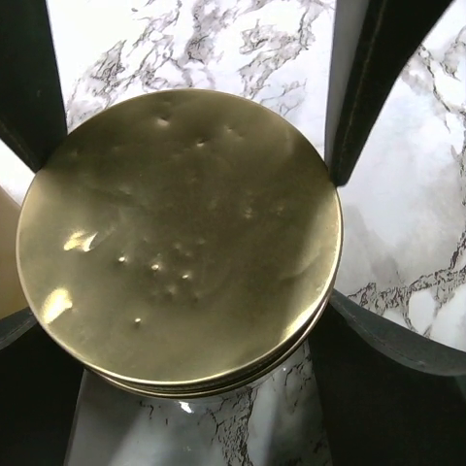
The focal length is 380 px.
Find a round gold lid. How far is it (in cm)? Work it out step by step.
Pixel: (181, 225)
Opposite edges: (17, 237), (341, 237)
Size in the image = 341 − 17 = 324 px
Physical size ≈ 7.9 cm
Depth = focal length × physical size ÷ size in the image = 380 × 7.9 ÷ 324 = 9.3 cm
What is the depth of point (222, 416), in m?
0.134
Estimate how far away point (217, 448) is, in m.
0.129
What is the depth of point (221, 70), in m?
0.224
